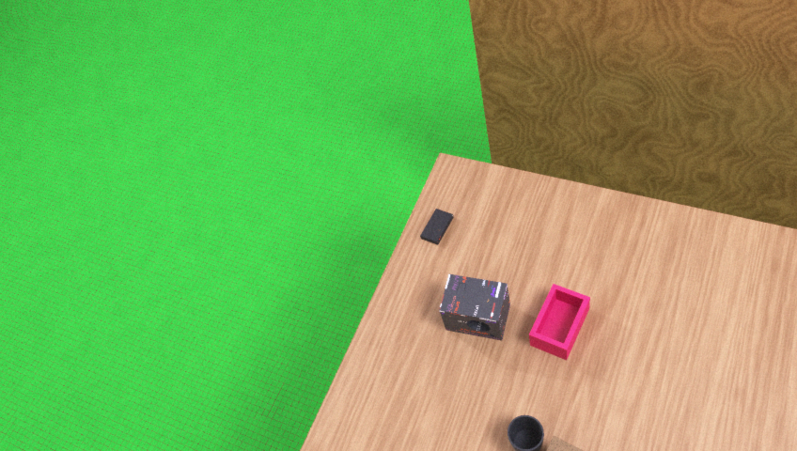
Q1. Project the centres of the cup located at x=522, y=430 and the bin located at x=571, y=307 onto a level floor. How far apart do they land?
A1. 179 millimeters

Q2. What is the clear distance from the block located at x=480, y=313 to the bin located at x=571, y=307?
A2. 42 millimeters

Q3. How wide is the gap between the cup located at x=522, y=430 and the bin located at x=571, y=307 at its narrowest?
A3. 109 millimeters

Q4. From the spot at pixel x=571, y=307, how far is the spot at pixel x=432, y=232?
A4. 256 millimeters

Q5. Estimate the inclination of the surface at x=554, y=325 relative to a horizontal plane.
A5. 0 degrees

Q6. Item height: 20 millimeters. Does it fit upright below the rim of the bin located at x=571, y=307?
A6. yes

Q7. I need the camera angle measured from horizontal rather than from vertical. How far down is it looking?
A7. 56 degrees

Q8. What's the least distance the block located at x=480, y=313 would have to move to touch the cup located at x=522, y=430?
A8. 131 millimeters

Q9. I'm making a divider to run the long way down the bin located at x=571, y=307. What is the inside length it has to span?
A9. 75 millimeters

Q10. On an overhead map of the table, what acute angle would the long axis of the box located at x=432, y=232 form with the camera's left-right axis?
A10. 61 degrees

